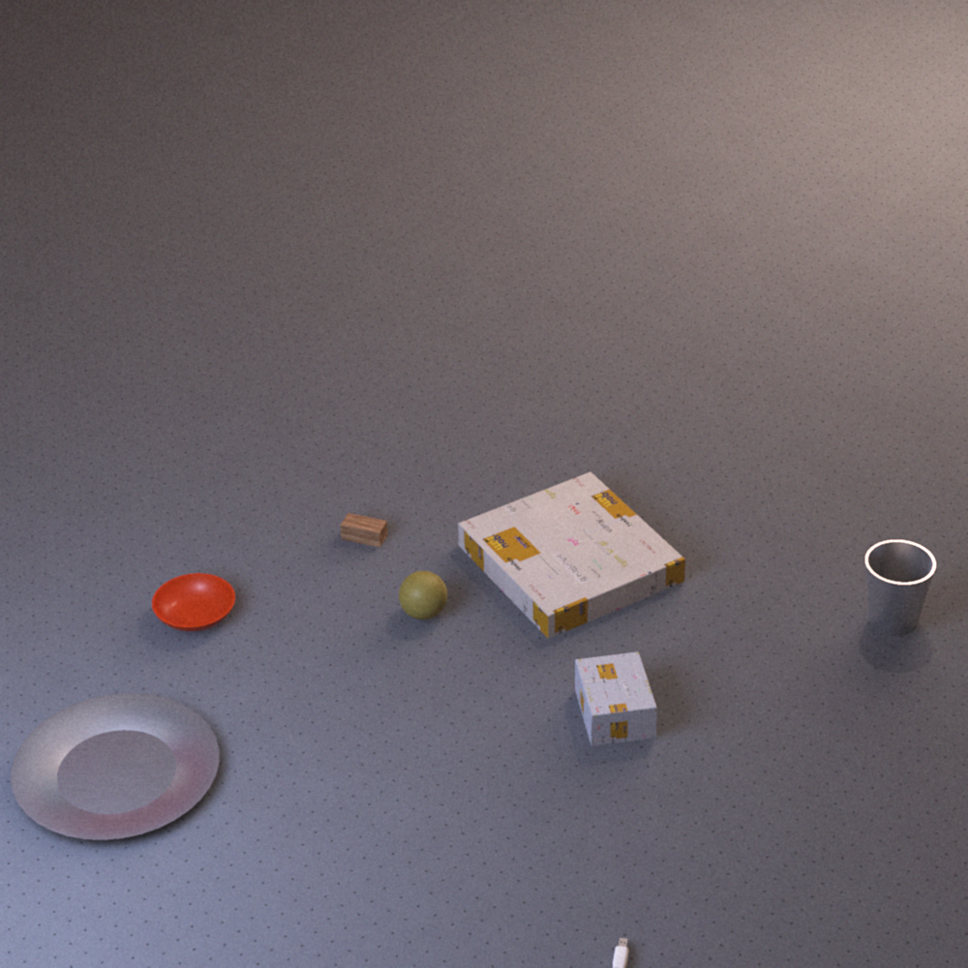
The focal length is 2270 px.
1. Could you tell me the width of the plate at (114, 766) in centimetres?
23
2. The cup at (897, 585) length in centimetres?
11
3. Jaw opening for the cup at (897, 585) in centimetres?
7
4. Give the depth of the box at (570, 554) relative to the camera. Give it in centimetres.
274
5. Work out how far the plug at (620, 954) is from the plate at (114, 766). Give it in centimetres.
62
